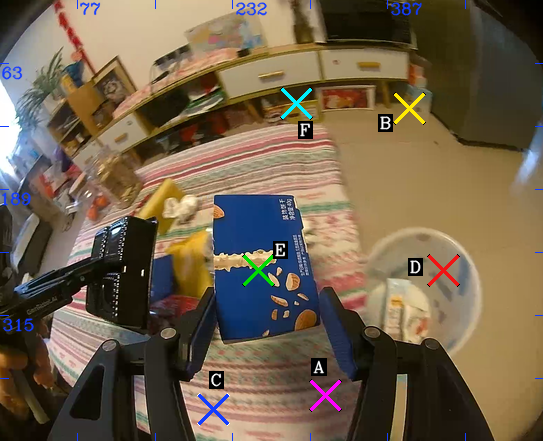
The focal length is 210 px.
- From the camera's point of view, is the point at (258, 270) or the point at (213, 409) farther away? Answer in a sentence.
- Out of the point at (213, 409) and the point at (258, 270), the one further from the camera is the point at (213, 409).
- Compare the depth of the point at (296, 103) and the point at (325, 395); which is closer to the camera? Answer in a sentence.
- Of the point at (296, 103) and the point at (325, 395), the shallower in depth is the point at (325, 395).
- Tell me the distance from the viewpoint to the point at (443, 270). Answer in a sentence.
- Looking through the camera, the point at (443, 270) is about 25 cm away.
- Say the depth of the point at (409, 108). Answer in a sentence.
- The point at (409, 108) lies at roughly 94 cm from the camera.
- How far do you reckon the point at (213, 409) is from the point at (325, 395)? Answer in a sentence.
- Taking depth into account, the point at (213, 409) and the point at (325, 395) are 13 cm apart.
